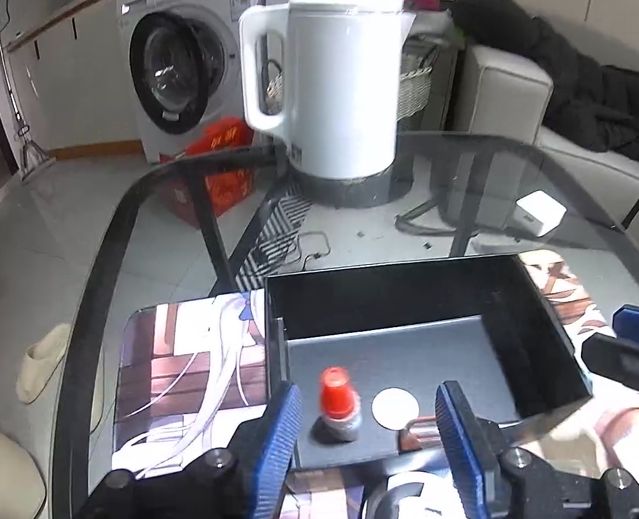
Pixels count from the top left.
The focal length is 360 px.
### So how far away from us is pixel 139,167 in this picture?
A) 2.85 m
B) 1.45 m
B

### So how far away from us is pixel 556,233 in this picture?
A) 0.35 m
B) 0.17 m
A

### So how far away from us is pixel 285,226 in this picture?
A) 0.21 m
B) 0.38 m
B

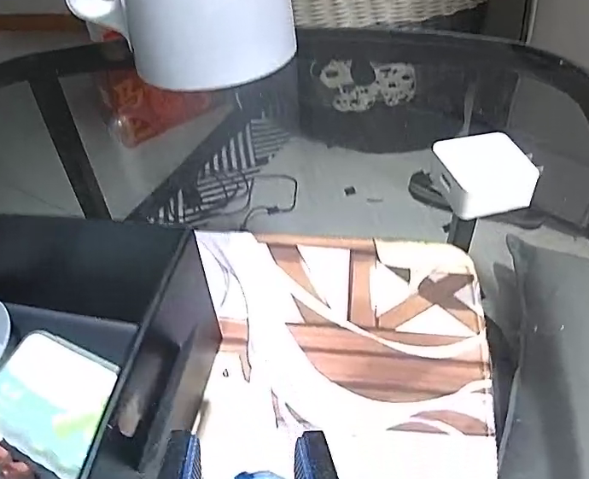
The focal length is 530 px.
### So how far away from us is pixel 453,39 in this picture?
A) 0.47 m
B) 0.22 m
A

### So how far away from us is pixel 193,340 in this picture?
A) 0.12 m
B) 0.20 m
B

### So how far away from us is pixel 75,219 in this picture?
A) 0.55 m
B) 0.33 m
C) 0.20 m
C

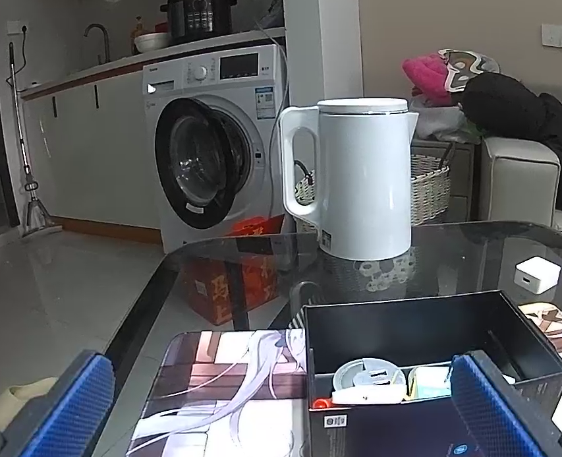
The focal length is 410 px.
### So how far away from us is pixel 533,357 in this picture?
A) 1.46 m
B) 0.44 m
C) 0.80 m
D) 0.24 m
D

### So how far away from us is pixel 87,193 in this picture?
A) 2.04 m
B) 0.21 m
C) 0.44 m
D) 0.95 m
A

### So how far away from us is pixel 358,190 in this picture?
A) 0.55 m
B) 0.97 m
A

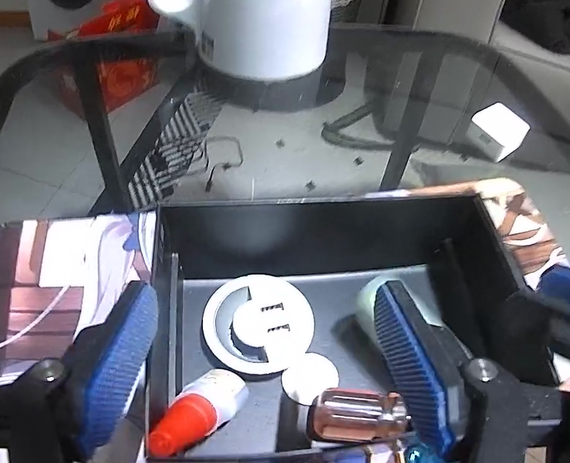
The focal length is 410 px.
### So how far away from us is pixel 257,188 in this picture?
A) 0.31 m
B) 0.66 m
C) 0.45 m
A

### So how far away from us is pixel 544,403 in this picture?
A) 0.07 m
B) 0.11 m
C) 0.05 m
A

### So how far away from us is pixel 538,323 in this picture?
A) 0.02 m
B) 0.07 m
C) 0.04 m
D) 0.12 m
D

